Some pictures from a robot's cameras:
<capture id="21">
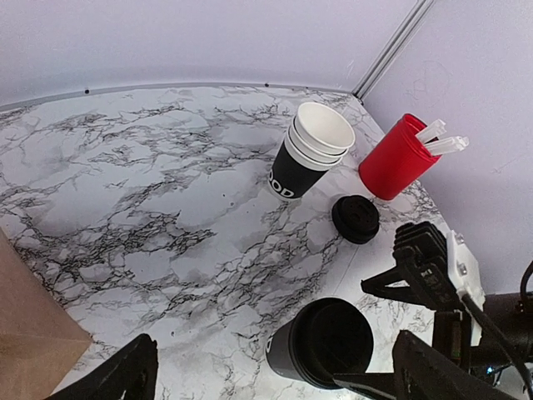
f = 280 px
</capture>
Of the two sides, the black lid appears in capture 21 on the right.
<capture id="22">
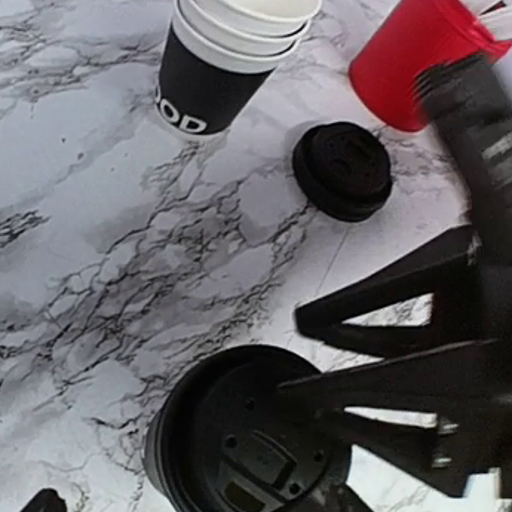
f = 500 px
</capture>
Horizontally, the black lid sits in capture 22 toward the right.
